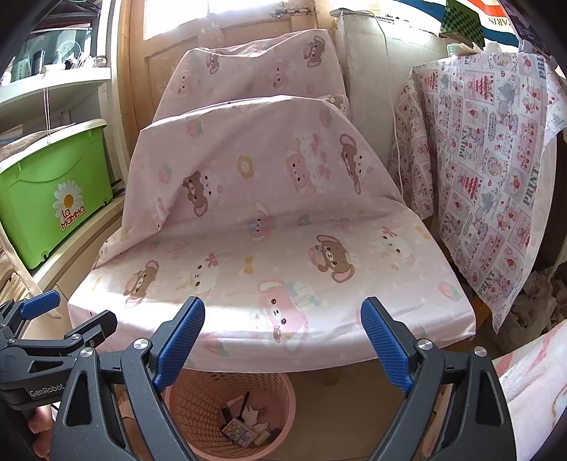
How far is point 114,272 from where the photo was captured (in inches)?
10.84

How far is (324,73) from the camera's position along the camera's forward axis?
378 mm

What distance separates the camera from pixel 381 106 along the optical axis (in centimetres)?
42.8

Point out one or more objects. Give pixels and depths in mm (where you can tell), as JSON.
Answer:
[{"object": "wooden door", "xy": [170, 53]}, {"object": "patterned cloth", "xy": [496, 177]}, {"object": "trash", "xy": [248, 422], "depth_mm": 394}]

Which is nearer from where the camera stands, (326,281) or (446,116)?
(326,281)

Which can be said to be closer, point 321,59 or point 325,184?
point 325,184

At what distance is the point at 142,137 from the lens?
0.277 meters

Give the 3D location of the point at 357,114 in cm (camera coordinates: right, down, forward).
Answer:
(18.1, -30.4, 44.8)

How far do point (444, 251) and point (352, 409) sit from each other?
44.1 cm

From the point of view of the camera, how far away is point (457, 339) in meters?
0.164

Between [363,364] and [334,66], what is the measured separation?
2.501ft

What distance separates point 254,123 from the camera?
0.266m

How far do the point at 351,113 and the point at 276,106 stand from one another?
11.29 inches

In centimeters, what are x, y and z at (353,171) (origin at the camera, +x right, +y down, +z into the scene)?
(11.5, -11.1, 33.2)

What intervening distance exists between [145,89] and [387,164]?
87.6 centimetres

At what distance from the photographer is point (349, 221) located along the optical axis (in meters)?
0.344

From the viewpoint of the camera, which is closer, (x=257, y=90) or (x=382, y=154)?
(x=257, y=90)

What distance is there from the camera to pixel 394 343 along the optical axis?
0.228 feet
